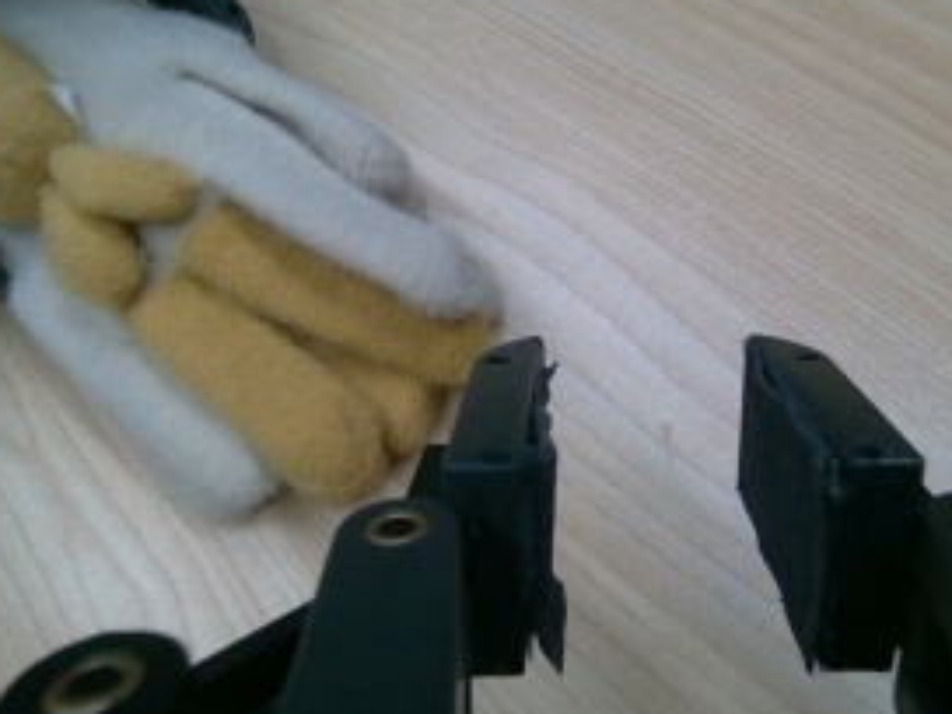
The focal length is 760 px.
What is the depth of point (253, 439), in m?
0.156
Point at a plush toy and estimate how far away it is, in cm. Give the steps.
Location: (257, 309)
Edges: (23, 317), (293, 78)
Apparent size = sqrt((293 - 23)**2 + (317 - 78)**2) = 361 px
True size ~ 8.2 cm
Depth = focal length * true size / apparent size = 760 * 8.2 / 361 = 17.3 cm
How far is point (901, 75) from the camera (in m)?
0.221
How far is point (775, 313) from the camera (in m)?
0.184
